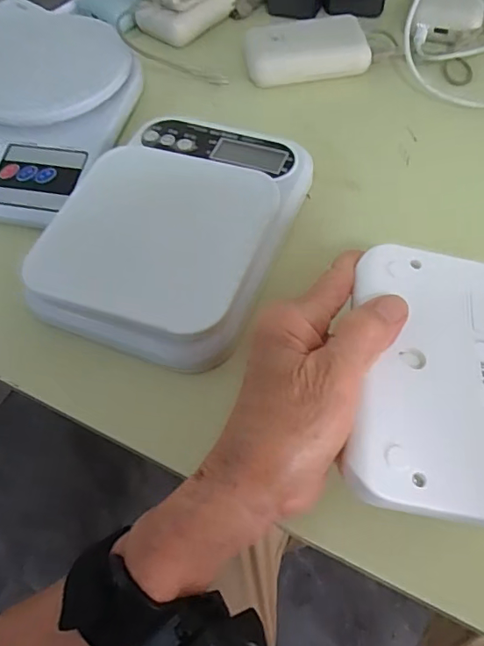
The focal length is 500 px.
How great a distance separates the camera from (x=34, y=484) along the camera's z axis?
1.06 meters

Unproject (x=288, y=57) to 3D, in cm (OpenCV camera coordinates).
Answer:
(3.9, -22.6, 42.5)

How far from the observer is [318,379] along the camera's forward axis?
0.21m

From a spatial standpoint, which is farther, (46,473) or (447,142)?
(46,473)

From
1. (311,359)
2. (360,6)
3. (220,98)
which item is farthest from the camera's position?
(360,6)

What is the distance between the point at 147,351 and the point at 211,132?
19.0 cm

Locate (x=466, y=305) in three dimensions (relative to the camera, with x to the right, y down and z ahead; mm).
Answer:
(114, -9, 253)

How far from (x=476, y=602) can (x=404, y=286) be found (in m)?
0.16

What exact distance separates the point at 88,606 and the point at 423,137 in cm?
38.2

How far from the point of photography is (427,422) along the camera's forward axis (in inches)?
8.79

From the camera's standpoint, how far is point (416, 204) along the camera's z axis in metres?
0.36

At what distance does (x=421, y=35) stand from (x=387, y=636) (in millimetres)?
883

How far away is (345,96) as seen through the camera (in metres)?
0.42

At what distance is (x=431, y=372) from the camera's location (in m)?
0.24

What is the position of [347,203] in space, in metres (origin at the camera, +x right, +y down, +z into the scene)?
(0.077, -0.087, 0.361)

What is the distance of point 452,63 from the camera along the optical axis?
0.43 metres

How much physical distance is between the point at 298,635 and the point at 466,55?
86.7 cm

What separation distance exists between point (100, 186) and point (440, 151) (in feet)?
0.84

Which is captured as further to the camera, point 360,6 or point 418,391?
point 360,6

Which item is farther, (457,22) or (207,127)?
(457,22)

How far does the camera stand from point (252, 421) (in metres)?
0.21

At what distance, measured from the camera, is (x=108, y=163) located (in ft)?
1.21

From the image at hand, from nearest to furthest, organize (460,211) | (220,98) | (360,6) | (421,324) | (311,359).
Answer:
(311,359), (421,324), (460,211), (220,98), (360,6)
